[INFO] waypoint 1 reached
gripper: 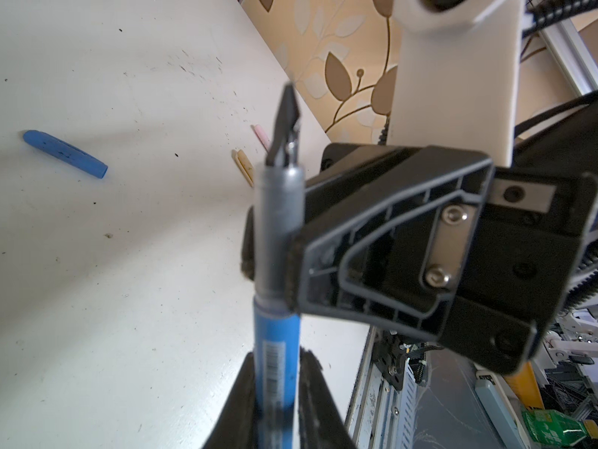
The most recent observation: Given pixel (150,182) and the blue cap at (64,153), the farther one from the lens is pixel (150,182).
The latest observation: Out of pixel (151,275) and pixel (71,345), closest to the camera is pixel (71,345).
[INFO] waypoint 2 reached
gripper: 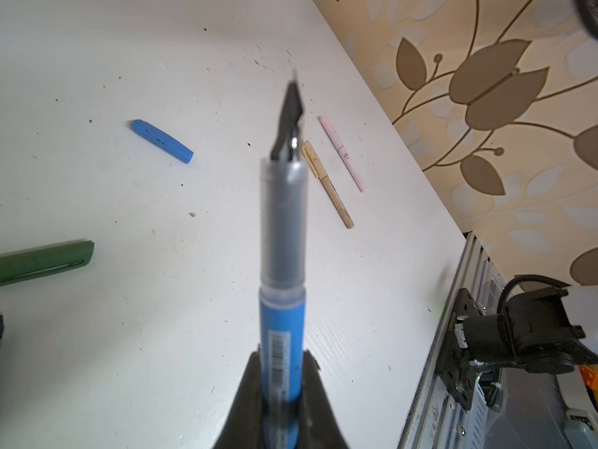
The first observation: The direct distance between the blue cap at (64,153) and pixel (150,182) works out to 71 millimetres.
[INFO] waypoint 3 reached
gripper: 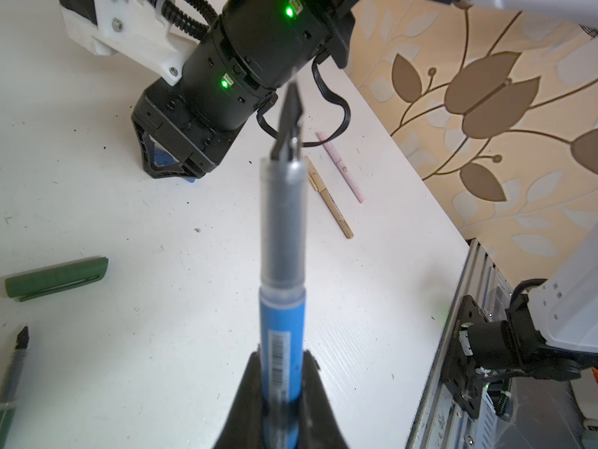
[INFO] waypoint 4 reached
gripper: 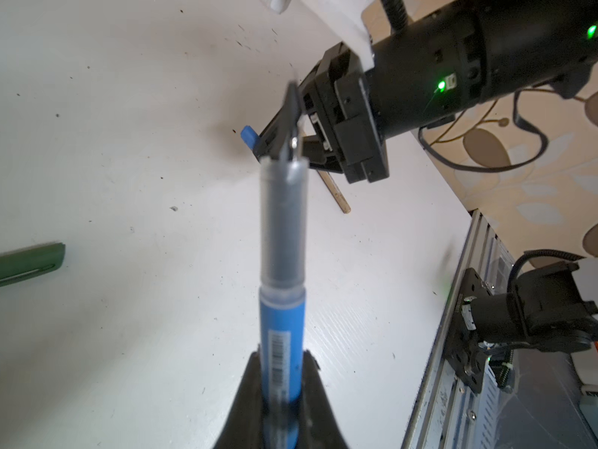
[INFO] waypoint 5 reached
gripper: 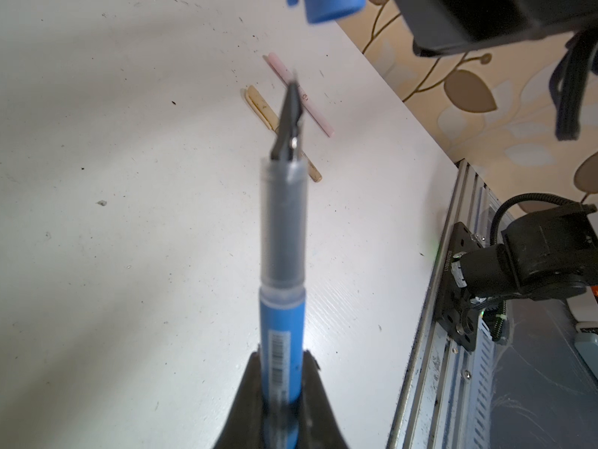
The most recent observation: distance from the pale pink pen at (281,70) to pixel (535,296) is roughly 423 millimetres
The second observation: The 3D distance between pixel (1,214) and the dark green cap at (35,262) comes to 43 millimetres.
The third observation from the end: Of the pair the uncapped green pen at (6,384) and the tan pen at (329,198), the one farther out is the tan pen.
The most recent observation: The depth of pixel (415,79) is 562 millimetres.
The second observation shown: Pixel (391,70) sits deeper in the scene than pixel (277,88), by 239 millimetres.
